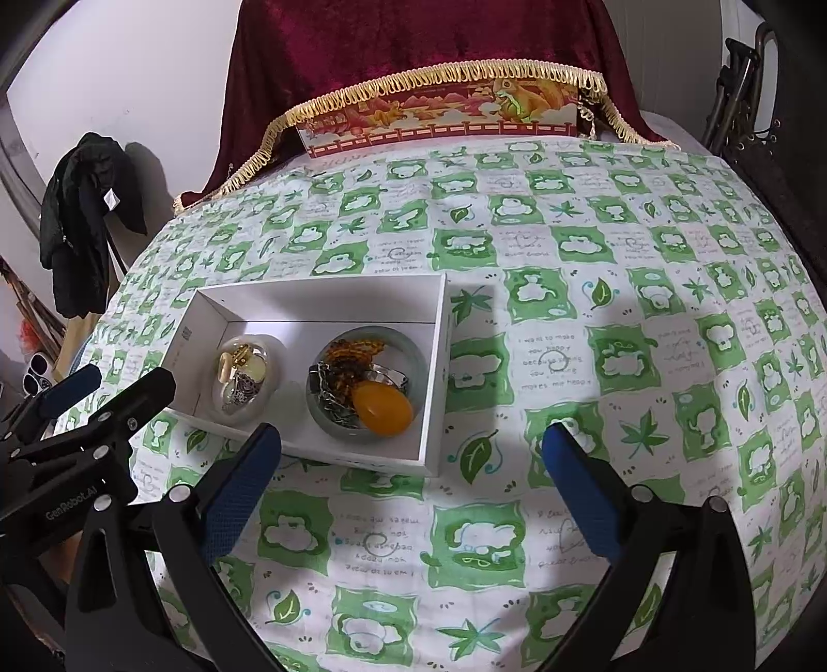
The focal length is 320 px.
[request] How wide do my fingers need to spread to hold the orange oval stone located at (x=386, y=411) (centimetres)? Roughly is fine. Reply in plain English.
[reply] The real width of the orange oval stone located at (x=386, y=411) is roughly 3 centimetres.
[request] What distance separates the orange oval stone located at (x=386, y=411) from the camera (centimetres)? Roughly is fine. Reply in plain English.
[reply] The orange oval stone located at (x=386, y=411) sits 15 centimetres from the camera.
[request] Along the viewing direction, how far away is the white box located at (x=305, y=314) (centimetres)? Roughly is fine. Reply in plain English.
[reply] The distance between the lens and the white box located at (x=305, y=314) is 21 centimetres.
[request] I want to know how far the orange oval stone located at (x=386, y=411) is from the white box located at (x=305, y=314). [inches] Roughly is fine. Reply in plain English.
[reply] A straight line from the orange oval stone located at (x=386, y=411) to the white box located at (x=305, y=314) would be 4 inches long.
